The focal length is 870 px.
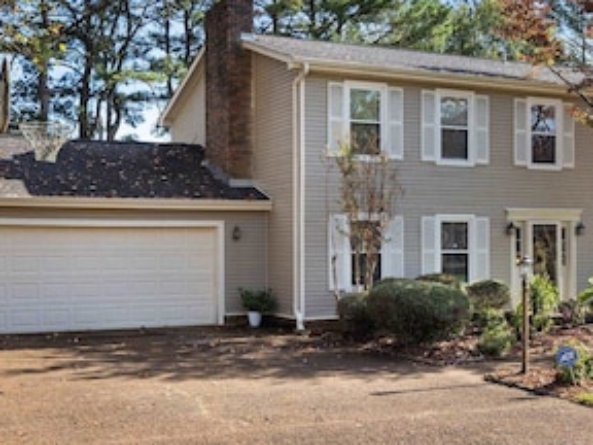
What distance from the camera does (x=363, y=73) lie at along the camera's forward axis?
16.1 m

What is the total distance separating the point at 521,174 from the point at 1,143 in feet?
34.6

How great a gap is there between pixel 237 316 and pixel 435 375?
645 centimetres

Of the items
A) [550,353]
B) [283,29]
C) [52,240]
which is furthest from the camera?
[283,29]

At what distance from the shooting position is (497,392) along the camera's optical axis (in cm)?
987

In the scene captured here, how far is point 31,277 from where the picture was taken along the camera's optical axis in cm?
1551

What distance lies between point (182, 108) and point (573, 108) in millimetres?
9521

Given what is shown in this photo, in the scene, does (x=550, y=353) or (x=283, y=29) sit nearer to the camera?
(x=550, y=353)

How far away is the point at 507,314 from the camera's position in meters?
14.8

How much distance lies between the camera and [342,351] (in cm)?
1344

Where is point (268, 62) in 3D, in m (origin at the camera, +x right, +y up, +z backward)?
(-0.54, 3.16, -17.08)

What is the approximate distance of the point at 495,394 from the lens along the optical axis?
9750 millimetres

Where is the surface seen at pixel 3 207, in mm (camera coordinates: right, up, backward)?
(-4964, 277, -15090)

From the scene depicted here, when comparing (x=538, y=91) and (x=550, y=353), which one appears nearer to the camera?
(x=550, y=353)

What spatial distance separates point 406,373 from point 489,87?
819 centimetres

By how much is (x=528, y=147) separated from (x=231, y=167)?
20.4 ft

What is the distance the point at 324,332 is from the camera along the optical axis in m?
15.5

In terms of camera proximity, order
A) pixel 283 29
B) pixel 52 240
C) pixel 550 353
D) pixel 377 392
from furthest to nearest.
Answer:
pixel 283 29 → pixel 52 240 → pixel 550 353 → pixel 377 392

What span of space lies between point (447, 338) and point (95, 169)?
25.2 feet

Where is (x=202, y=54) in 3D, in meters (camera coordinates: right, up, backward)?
(-2.01, 3.64, -18.77)

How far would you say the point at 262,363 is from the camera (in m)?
12.3

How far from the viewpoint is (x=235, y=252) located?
16.9 metres

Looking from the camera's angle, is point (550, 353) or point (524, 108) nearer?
point (550, 353)
